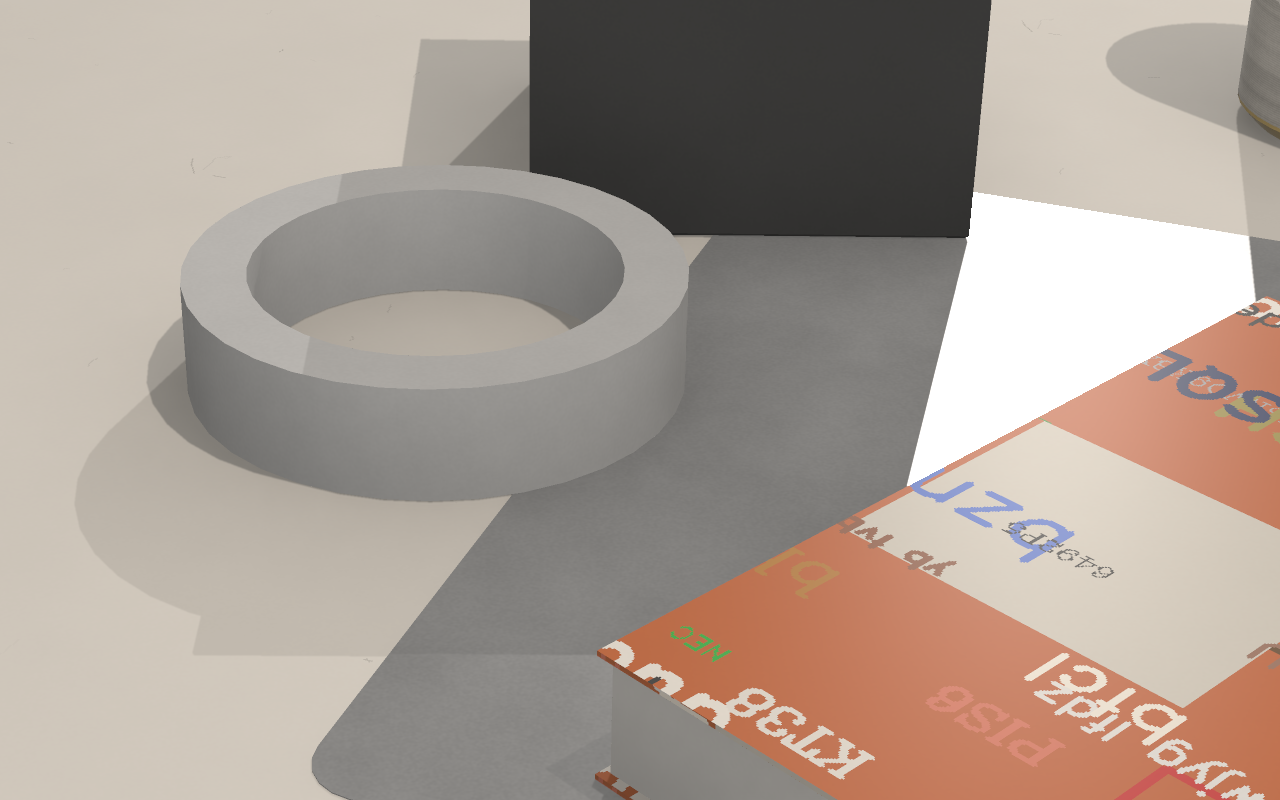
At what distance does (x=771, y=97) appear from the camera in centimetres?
55.9

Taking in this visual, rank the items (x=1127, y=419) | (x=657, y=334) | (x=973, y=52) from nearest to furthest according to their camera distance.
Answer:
(x=1127, y=419)
(x=657, y=334)
(x=973, y=52)

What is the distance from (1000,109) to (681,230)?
117mm

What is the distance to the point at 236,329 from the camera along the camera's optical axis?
47.8cm

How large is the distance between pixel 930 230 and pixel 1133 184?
63 millimetres

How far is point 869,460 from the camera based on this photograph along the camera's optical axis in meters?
0.488

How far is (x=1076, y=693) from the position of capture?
0.379 metres

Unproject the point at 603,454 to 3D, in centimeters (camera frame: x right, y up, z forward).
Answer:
(-0.7, -1.0, 48.1)

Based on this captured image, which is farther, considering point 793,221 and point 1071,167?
point 1071,167

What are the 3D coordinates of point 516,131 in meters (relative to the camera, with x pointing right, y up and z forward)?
(-0.031, 0.067, 0.627)

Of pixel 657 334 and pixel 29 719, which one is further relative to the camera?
pixel 657 334

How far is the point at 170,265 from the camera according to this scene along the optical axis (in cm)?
55.6

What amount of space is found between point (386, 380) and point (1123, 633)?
14.6 cm

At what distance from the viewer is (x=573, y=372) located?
0.467m

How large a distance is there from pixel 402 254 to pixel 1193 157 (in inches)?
8.18

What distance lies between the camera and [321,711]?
0.413 metres

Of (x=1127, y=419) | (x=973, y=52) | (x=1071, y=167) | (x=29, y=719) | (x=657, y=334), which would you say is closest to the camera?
(x=29, y=719)

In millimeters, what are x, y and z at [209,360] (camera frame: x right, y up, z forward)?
(-83, 8, 481)

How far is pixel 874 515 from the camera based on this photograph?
42.3 cm

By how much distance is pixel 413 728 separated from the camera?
16.09 inches

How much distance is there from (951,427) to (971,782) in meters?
0.150

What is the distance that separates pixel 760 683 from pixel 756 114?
21.1 cm

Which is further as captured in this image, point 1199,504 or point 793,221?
point 793,221
